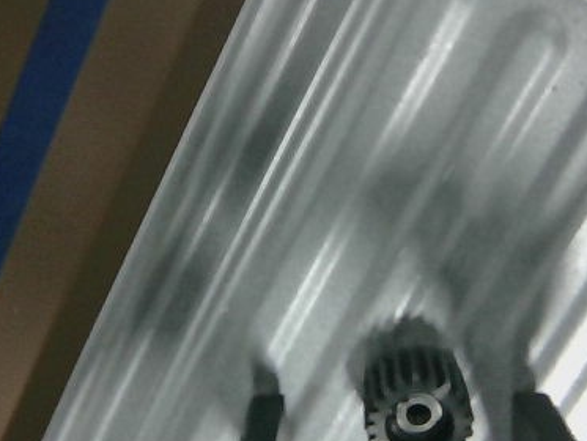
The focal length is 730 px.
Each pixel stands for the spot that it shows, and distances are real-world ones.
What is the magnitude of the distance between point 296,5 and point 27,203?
2.64 inches

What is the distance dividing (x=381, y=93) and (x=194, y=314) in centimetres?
5.9

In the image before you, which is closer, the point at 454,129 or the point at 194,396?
the point at 454,129

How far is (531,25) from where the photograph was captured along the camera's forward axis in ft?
0.431

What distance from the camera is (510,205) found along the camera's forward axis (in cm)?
14.2

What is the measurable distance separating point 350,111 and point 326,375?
56mm

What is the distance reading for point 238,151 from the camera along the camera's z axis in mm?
142

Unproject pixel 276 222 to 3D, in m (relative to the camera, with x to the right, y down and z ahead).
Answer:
(-0.003, 0.000, 0.146)

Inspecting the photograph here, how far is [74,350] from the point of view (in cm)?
15.9

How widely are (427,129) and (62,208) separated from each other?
74 mm

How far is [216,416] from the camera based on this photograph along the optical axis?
0.160 meters

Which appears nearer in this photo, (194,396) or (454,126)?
(454,126)

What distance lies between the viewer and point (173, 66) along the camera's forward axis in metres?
0.140

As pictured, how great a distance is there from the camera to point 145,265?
151 mm

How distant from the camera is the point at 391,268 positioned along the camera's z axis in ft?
0.484

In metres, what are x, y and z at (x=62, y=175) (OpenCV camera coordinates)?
(-0.046, -0.009, 0.148)

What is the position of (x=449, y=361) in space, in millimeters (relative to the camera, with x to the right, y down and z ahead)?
(32, 29, 150)

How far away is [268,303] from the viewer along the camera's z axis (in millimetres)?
152

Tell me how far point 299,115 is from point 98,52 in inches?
1.58
